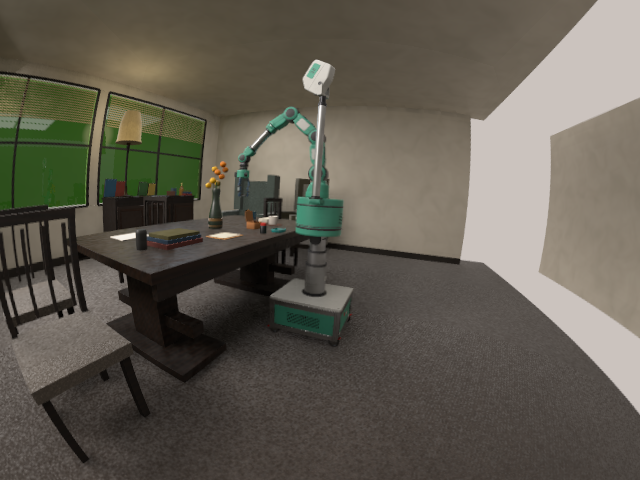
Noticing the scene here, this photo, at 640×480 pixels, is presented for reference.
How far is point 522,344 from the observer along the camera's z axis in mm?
1647

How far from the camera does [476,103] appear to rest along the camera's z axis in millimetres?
3440

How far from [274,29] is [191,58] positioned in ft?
4.558

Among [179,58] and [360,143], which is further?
[360,143]

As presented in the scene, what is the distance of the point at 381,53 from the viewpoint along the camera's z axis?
258.6 cm

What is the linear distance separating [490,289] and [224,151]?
20.480 ft

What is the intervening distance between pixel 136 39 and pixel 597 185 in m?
6.837

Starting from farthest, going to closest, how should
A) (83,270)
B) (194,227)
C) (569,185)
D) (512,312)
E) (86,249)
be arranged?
(569,185)
(83,270)
(512,312)
(194,227)
(86,249)

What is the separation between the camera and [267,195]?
4.332 metres

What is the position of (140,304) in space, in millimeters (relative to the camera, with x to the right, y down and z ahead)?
(-1205, 433, 1392)

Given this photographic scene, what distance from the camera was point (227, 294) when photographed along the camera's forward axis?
100.29 inches

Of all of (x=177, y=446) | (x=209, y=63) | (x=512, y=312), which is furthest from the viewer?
(x=209, y=63)

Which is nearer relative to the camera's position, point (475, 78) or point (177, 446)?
point (177, 446)

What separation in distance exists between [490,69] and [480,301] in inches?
118.19

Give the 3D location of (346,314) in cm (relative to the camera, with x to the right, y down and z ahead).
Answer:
(21.3, 60.0, 199.9)

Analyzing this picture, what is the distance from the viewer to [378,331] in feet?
6.654

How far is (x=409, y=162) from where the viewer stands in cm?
458.8

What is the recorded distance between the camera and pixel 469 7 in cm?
134.4

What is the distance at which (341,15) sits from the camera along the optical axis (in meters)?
1.896

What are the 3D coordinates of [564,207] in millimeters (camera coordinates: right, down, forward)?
(4676, -621, 3292)

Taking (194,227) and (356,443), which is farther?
(194,227)

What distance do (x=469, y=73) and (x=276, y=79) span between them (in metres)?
2.976

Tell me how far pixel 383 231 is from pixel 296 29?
3.829 meters
